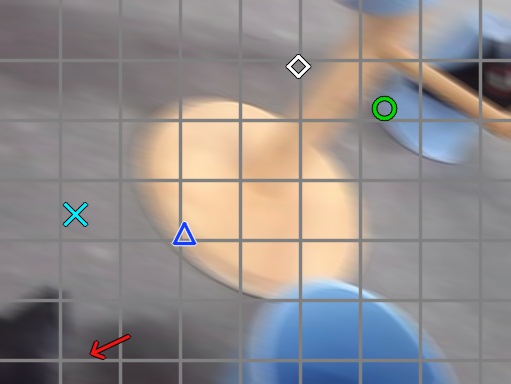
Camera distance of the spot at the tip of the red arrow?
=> 33.6 centimetres
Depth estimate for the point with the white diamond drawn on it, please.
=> 59.0 centimetres
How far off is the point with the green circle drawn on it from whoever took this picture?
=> 61.0 centimetres
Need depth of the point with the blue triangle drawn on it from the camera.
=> 39.8 centimetres
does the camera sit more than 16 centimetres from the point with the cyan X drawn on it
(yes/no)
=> yes
